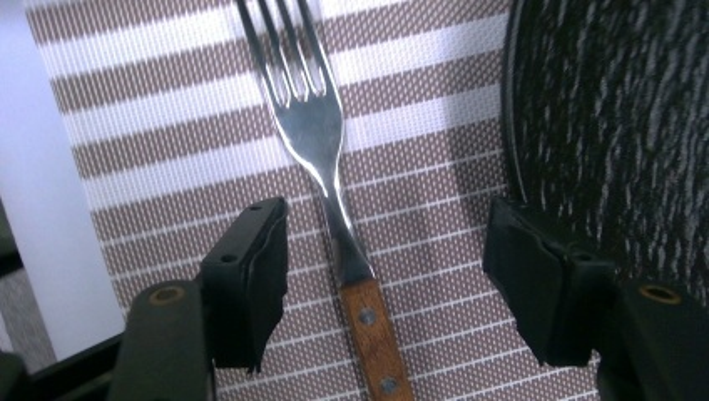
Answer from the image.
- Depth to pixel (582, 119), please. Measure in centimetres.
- ~11.6 centimetres
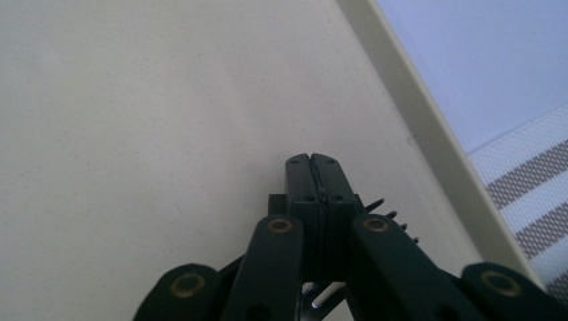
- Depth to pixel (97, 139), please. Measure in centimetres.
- ~11.0 centimetres
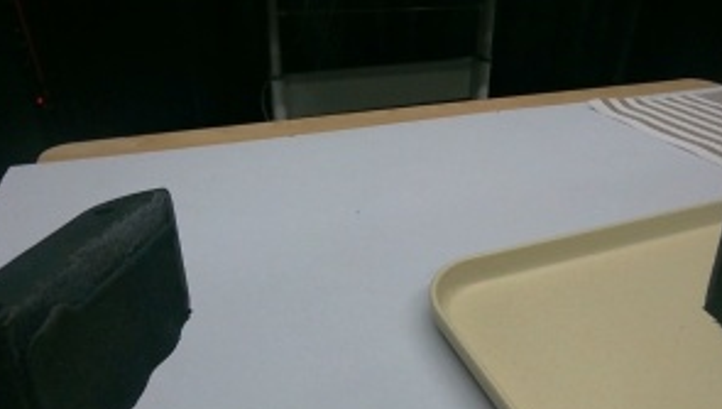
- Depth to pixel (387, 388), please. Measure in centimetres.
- ~20.7 centimetres
